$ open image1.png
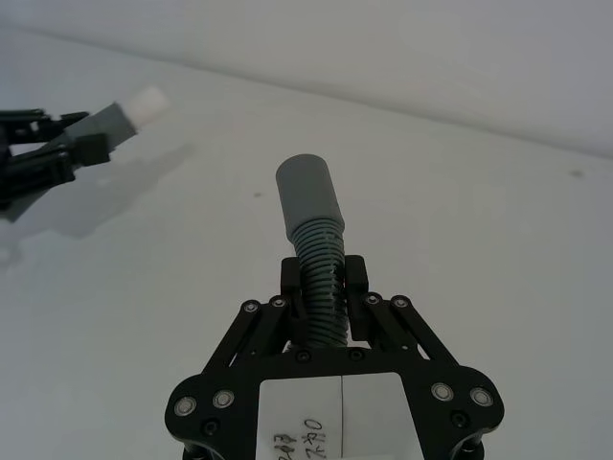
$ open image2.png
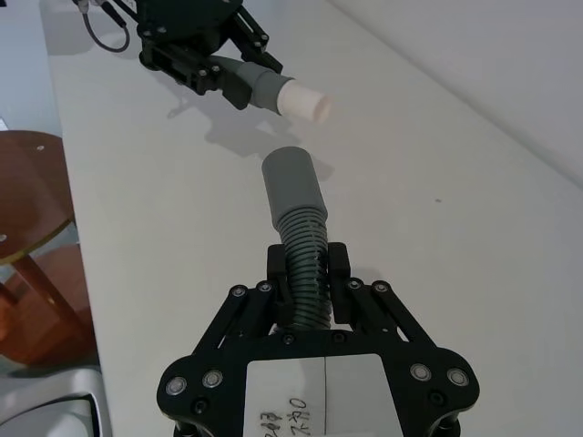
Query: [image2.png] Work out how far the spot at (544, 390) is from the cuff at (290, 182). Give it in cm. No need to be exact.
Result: 23 cm
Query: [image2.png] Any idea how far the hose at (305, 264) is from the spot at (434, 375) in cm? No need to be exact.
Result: 7 cm
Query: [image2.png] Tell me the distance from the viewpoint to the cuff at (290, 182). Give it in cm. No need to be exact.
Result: 18 cm
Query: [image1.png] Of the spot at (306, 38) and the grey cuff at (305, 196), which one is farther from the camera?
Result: The spot at (306, 38)
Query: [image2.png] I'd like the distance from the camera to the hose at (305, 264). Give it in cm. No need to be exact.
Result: 16 cm
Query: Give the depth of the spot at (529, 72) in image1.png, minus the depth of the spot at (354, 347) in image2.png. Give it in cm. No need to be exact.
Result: 20 cm
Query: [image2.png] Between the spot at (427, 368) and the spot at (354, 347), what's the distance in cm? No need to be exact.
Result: 2 cm
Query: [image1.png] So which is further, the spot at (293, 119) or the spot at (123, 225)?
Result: The spot at (293, 119)
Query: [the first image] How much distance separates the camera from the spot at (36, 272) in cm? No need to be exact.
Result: 27 cm
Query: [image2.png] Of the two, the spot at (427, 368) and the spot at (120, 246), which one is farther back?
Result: The spot at (120, 246)
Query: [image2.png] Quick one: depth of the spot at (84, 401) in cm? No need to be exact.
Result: 57 cm
